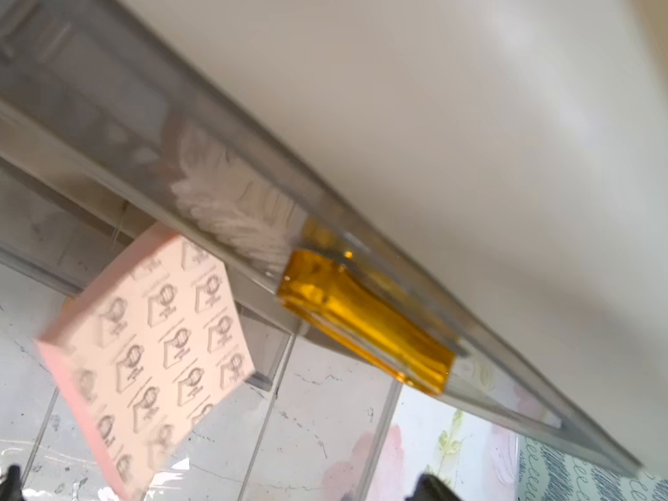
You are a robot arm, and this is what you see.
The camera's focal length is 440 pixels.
Query: Let me check the distance from point (x=111, y=334) to point (x=54, y=469).
A) 7.8 cm B) 16.3 cm
Result: B
Query: Does point (x=163, y=420) sit beyond the 34 cm mark from the camera?
A) No B) Yes
Result: A
Query: Point (x=54, y=469) or point (x=145, y=364): which one is nearer the camera?
A) point (x=54, y=469) B) point (x=145, y=364)
Result: B
Query: camera to point (x=111, y=334) distance pls
A) 13.5 cm B) 8.0 cm C) 38.3 cm D) 22.7 cm
Result: A
Query: What's farther from the viewpoint: point (x=365, y=458) or point (x=15, y=268)?
A) point (x=365, y=458) B) point (x=15, y=268)
Result: A
Query: Depth to point (x=147, y=348), please.
A) 14.8 cm B) 4.9 cm C) 8.5 cm
Result: A
Query: Any idea how far point (x=365, y=458) is from point (x=15, y=268)?
A) 19.6 cm B) 33.4 cm C) 56.9 cm D) 11.5 cm
Result: B
